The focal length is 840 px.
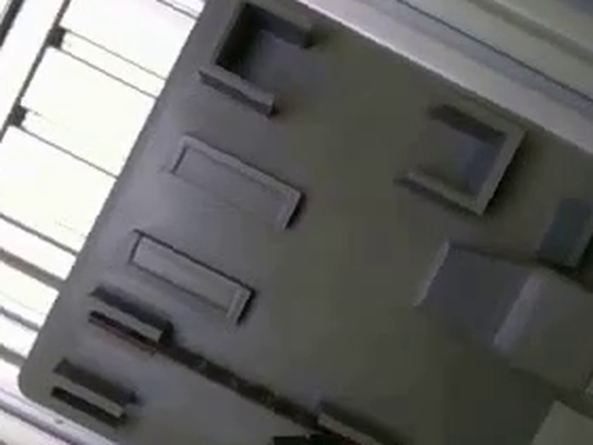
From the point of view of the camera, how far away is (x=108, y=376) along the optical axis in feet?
1.184

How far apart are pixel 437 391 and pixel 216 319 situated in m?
0.103

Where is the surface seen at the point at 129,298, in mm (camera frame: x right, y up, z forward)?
(-73, -33, 359)

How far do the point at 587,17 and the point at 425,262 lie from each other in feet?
0.423

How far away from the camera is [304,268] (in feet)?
1.199

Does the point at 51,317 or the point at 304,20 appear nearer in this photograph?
the point at 304,20

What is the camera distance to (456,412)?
1.226 ft

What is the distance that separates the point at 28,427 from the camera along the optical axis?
0.369 meters

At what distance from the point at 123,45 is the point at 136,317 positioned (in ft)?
0.396

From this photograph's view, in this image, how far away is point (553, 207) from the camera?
373mm

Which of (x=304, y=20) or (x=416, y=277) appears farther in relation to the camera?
(x=416, y=277)

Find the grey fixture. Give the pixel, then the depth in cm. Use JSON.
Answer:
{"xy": [366, 252], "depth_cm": 36.7}

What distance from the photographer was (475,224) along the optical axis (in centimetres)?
37.0

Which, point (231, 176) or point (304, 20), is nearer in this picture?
point (304, 20)

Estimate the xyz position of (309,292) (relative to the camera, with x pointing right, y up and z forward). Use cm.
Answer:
(0.5, -3.1, 36.6)

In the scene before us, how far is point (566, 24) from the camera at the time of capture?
0.375 m

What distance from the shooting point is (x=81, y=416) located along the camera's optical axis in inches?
13.90

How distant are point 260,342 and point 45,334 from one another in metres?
0.095
